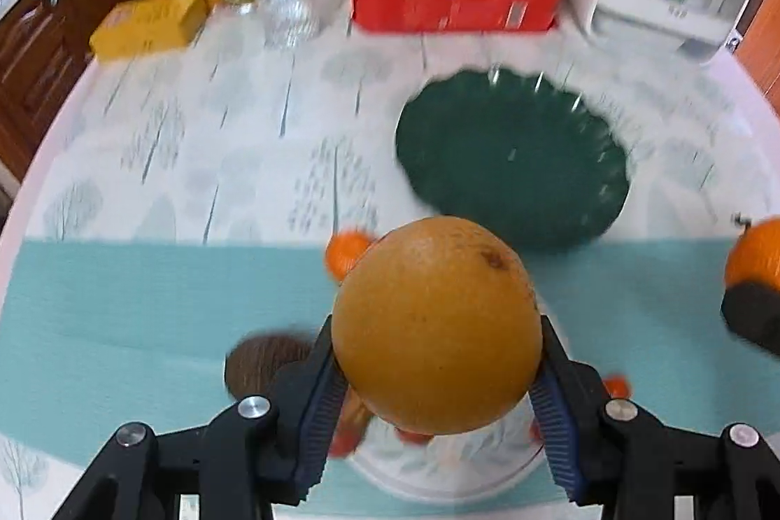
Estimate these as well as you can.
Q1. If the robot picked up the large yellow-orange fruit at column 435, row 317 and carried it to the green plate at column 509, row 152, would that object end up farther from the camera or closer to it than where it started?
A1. farther

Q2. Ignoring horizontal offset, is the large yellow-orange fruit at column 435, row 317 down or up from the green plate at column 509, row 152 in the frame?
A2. down

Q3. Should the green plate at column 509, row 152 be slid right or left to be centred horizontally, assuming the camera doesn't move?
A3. left

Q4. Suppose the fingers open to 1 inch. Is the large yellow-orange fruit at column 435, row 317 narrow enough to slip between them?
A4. nope

